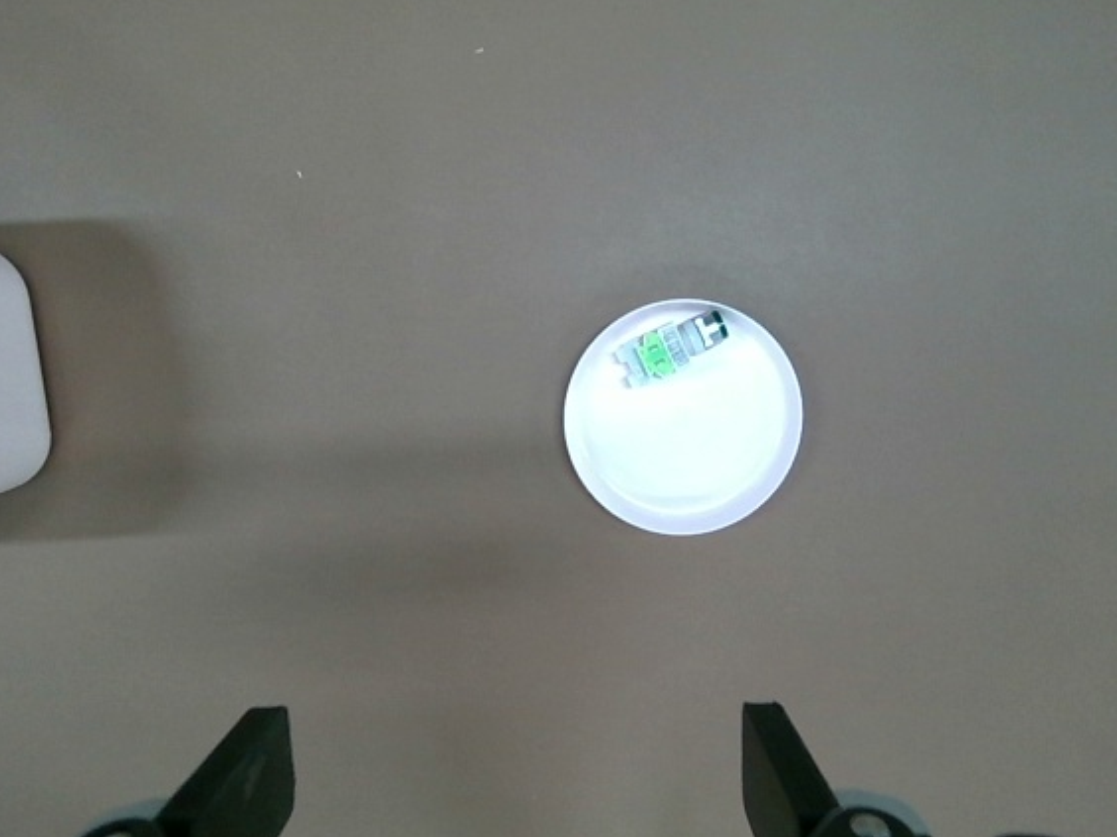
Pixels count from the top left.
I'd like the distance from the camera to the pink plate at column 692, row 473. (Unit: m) 0.613 metres
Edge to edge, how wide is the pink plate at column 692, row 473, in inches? 7.3 inches
